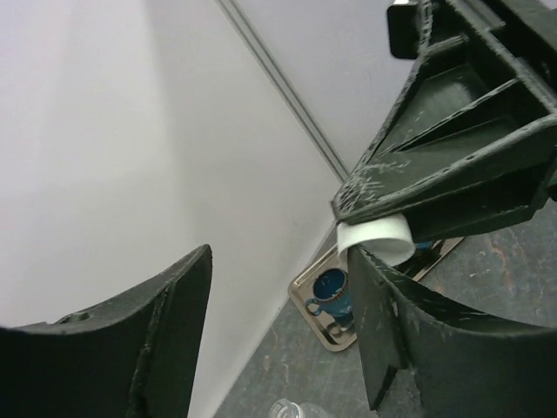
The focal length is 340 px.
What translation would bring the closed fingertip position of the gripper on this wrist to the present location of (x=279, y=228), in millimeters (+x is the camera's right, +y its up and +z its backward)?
(-7, -26, -685)

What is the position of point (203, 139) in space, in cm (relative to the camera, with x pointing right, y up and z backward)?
(-16.9, 14.9, -72.2)

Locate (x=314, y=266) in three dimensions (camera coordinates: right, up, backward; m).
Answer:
(0.074, -0.134, -0.810)

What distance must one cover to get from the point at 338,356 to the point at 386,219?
0.52m

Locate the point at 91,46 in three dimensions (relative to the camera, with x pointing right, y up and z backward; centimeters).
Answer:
(-33.8, 28.8, -59.6)

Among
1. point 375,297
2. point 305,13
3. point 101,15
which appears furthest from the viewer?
point 305,13

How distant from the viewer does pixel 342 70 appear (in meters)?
0.74

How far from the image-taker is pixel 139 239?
631 millimetres

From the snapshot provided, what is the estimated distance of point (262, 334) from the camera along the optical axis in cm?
75.4

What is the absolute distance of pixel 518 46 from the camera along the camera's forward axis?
0.14 metres

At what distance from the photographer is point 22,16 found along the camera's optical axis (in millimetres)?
536

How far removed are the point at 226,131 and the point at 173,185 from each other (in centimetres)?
17.7

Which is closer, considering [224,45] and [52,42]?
[52,42]

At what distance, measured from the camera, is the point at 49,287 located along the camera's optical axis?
53.9 cm

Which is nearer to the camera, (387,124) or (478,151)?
(478,151)

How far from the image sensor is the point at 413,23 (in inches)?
8.38

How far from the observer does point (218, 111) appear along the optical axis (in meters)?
0.75

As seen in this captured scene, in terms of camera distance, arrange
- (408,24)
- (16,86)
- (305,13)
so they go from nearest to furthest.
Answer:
1. (408,24)
2. (16,86)
3. (305,13)

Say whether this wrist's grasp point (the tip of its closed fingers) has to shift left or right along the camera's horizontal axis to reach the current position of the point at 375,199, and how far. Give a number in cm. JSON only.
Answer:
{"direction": "right", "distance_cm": 3.7}

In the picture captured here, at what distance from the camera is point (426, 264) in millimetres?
618

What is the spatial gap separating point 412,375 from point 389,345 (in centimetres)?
1.5

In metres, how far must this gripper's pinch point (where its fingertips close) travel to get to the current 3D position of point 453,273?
0.52

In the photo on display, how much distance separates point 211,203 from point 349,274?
605 mm

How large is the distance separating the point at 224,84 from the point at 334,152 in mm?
341

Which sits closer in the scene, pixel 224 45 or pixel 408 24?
pixel 408 24

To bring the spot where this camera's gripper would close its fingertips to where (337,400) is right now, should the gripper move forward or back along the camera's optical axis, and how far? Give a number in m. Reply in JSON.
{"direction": "forward", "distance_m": 0.382}
